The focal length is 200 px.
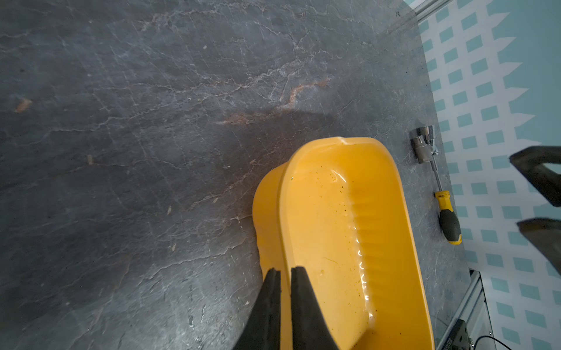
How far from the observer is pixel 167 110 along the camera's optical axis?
0.495 feet

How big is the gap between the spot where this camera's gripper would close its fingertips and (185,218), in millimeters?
91

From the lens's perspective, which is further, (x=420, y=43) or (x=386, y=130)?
(x=420, y=43)

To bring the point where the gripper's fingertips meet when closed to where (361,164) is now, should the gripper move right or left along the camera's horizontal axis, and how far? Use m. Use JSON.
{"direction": "right", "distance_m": 0.094}

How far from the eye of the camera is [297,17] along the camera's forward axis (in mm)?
255

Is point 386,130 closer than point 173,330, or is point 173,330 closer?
point 173,330

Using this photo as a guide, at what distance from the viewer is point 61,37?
12.2 cm

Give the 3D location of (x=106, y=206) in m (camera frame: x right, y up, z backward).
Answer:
(-0.111, -0.021, -0.123)

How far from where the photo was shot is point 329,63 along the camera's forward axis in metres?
0.282

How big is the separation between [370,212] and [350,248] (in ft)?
0.162

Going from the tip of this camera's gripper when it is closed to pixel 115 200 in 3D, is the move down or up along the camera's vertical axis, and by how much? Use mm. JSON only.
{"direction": "up", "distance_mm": 32}

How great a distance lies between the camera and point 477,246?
0.544 meters

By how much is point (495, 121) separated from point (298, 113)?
59.7 cm

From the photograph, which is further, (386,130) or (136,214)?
(386,130)

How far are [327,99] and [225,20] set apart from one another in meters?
0.146

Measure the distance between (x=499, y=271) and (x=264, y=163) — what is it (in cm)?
71.6

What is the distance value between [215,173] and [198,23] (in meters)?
0.128

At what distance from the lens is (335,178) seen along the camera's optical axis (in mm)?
248

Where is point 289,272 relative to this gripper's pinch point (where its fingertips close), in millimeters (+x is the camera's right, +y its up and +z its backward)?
(4, -9, -25)

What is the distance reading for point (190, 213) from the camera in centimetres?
15.0

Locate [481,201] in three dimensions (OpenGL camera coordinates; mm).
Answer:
(540, -80, -531)

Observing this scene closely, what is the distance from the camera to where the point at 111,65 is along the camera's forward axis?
0.135 m

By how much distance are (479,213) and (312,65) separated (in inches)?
24.41

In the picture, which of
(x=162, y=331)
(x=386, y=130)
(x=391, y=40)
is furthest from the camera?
(x=391, y=40)

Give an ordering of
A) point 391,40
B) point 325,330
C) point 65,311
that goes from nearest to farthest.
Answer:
point 325,330 → point 65,311 → point 391,40

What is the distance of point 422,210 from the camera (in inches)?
15.46

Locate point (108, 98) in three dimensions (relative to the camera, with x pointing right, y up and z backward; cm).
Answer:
(-11.7, 4.5, -13.1)
